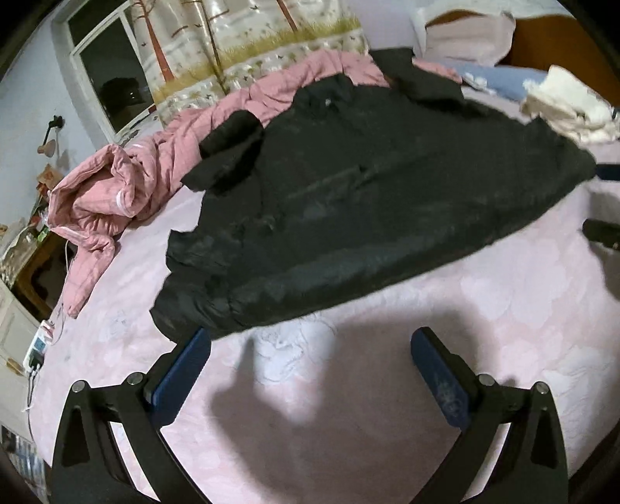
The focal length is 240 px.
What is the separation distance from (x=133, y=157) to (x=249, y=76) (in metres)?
0.818

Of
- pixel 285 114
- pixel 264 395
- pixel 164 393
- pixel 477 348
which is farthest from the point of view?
pixel 285 114

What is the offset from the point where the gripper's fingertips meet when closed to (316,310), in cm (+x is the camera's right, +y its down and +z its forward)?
(0.5, -0.3, 1.6)

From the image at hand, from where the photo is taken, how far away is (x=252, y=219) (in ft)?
0.806

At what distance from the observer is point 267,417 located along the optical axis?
0.357 ft

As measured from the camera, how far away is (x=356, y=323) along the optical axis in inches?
5.31

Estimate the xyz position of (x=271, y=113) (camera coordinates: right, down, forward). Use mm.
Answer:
(-103, -403, 564)

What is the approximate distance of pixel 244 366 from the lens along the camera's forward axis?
13.7 centimetres

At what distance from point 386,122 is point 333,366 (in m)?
0.390

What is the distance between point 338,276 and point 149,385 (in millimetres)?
109

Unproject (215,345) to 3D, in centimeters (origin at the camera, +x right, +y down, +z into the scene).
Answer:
(-6.7, 6.3, 15.6)

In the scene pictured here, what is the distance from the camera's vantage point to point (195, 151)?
1.813 ft

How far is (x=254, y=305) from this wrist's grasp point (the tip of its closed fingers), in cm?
3.5

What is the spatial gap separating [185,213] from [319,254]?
360mm

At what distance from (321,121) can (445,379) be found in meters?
0.492

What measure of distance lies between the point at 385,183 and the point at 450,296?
10.7cm

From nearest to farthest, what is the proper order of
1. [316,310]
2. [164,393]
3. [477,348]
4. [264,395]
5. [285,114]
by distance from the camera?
[164,393]
[477,348]
[264,395]
[316,310]
[285,114]

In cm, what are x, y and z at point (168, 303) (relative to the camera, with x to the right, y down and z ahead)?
(-10.4, 3.3, 15.3)

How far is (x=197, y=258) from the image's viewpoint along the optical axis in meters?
0.198

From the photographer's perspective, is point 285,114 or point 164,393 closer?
point 164,393

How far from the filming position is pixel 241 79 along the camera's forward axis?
930 mm

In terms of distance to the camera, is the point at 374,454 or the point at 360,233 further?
the point at 360,233

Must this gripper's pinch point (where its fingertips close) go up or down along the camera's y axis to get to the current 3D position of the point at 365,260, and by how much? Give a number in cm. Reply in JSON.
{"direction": "up", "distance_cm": 3.4}

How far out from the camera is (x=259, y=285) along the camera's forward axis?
0.477 ft

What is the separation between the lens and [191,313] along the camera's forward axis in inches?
5.71

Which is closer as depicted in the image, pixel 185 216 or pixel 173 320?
pixel 173 320

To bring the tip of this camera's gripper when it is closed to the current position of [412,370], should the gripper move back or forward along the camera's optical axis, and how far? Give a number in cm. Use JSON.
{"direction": "back", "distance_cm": 2.7}
